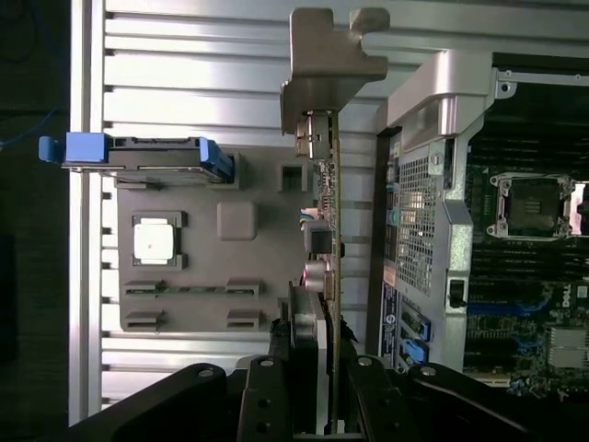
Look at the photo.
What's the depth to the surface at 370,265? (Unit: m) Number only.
0.406
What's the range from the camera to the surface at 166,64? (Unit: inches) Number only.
15.9
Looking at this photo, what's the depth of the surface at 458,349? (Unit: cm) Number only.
25.5
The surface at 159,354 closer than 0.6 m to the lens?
Yes.
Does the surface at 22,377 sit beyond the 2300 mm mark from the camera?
No.
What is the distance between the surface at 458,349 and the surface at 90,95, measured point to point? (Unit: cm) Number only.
44.2
